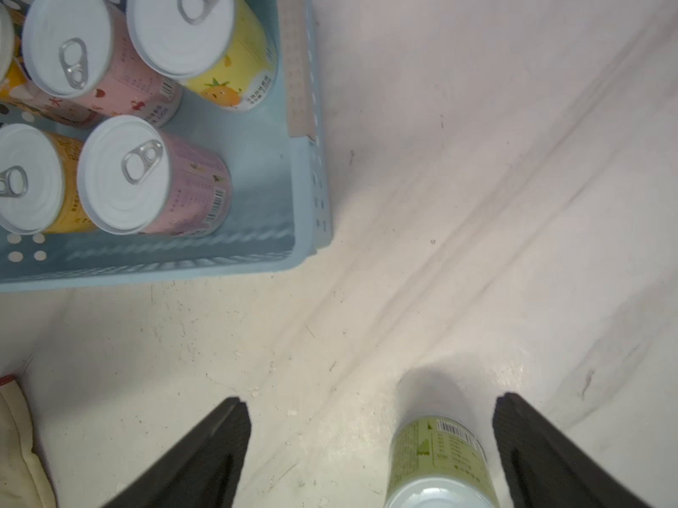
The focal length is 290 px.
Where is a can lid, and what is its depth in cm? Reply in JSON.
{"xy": [123, 173], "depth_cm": 19.7}
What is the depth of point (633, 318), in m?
0.198
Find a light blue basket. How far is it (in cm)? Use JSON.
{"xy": [267, 142], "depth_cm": 24.2}
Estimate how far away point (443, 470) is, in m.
0.166
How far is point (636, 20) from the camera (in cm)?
19.5
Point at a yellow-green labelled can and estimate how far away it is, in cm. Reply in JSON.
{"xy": [439, 470], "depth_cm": 16.7}
